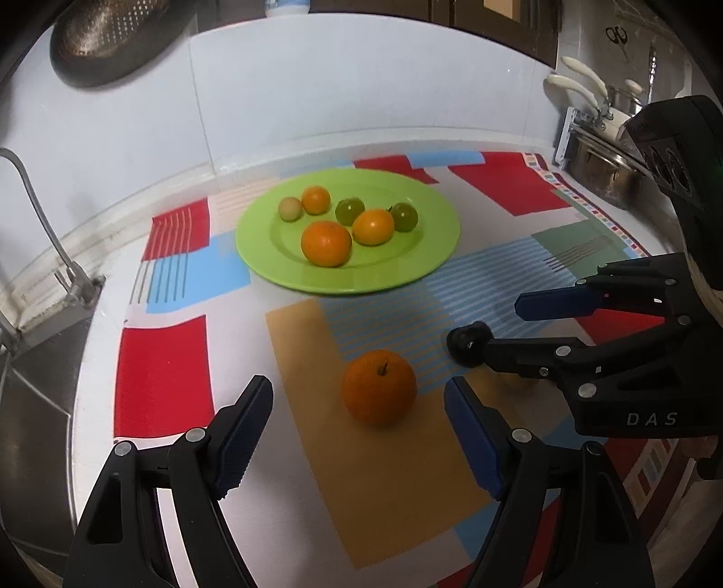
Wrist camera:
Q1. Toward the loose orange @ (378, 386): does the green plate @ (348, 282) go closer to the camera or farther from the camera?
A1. closer

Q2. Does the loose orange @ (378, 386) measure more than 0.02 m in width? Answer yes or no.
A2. yes

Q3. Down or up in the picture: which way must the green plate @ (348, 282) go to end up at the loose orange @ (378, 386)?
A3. down

